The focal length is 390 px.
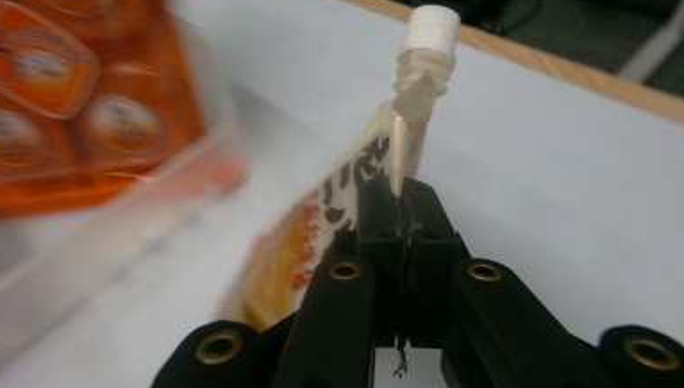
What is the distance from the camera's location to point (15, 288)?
0.183 m

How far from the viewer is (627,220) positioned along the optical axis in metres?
0.206

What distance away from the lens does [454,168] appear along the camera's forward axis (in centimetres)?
24.5

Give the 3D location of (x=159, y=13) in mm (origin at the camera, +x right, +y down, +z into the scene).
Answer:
(-99, -98, 213)

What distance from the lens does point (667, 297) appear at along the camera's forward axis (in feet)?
0.587

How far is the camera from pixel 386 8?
393 millimetres

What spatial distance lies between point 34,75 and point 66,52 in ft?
0.078

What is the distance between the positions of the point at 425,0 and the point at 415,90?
4.698 ft

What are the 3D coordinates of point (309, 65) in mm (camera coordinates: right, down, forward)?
(-28, -111, 337)

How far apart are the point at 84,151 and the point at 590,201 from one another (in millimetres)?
304

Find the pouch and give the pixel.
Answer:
[333, 220]

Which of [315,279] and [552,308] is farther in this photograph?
[552,308]

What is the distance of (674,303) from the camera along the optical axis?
177 millimetres

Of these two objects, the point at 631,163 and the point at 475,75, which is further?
the point at 475,75

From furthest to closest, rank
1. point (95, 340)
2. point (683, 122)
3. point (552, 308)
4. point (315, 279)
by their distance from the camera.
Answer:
point (683, 122)
point (95, 340)
point (552, 308)
point (315, 279)

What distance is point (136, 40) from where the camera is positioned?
0.215 m

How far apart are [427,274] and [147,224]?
0.627 feet

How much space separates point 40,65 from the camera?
8.41 inches
